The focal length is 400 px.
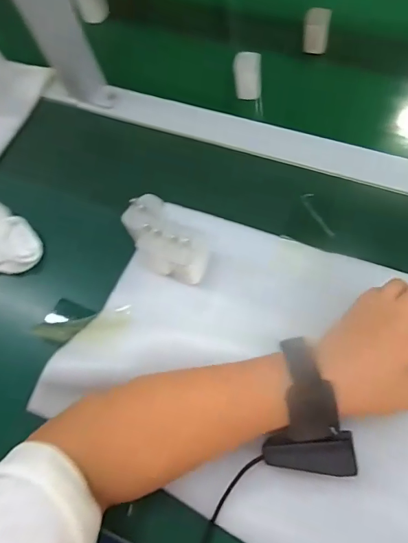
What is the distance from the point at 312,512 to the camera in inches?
12.76

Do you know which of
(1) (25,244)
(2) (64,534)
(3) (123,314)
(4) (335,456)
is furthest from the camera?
(1) (25,244)

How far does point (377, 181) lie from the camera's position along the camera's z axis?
643mm

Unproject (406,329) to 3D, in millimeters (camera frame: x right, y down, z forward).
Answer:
(156, 43, 296)

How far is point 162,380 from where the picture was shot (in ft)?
1.085

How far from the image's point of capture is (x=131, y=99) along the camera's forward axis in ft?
1.913

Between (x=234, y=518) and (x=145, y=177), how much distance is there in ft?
1.413

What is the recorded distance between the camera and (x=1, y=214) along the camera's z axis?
491 mm

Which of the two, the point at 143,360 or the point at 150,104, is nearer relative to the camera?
the point at 143,360

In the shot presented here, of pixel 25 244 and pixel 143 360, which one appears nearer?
pixel 143 360

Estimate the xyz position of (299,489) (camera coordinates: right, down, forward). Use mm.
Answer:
(78, 171, 331)

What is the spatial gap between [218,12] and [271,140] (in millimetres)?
389

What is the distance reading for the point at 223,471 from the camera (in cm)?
33.8

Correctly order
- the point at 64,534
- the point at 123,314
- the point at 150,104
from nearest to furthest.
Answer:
the point at 64,534
the point at 123,314
the point at 150,104

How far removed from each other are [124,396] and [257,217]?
0.434 m

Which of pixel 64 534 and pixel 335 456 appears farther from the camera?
pixel 335 456

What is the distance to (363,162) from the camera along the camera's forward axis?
64.5cm

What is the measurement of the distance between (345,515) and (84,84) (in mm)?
577

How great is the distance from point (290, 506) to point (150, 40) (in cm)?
57.9

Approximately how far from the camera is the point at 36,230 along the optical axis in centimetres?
49.5

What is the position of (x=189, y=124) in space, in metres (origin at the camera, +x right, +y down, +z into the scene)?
(-0.021, -0.235, 0.627)

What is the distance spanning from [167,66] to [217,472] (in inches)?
20.84

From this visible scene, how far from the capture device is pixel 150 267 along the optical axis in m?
0.419
